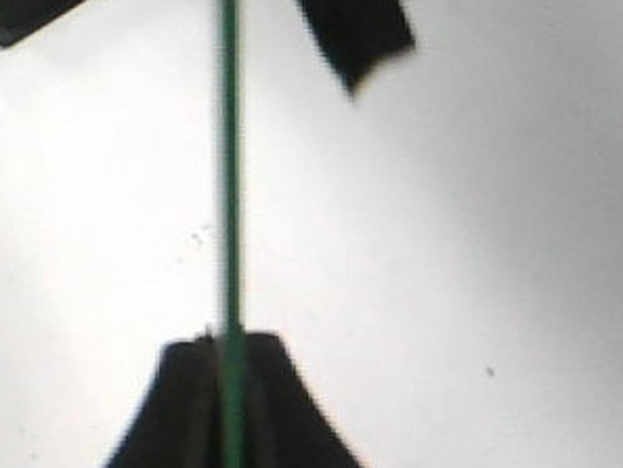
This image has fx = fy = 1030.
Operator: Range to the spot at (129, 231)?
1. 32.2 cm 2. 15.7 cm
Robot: 1.
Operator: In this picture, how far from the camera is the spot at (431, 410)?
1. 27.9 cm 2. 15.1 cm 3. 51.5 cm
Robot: 1.
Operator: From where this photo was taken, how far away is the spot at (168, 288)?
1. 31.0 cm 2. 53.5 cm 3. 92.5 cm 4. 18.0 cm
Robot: 1.
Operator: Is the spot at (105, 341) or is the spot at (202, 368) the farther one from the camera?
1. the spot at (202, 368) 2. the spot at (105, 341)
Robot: 2.
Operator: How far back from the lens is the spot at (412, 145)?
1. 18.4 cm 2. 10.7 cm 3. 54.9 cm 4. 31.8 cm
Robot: 4.
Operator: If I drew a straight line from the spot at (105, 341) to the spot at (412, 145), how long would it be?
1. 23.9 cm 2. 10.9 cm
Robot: 2.
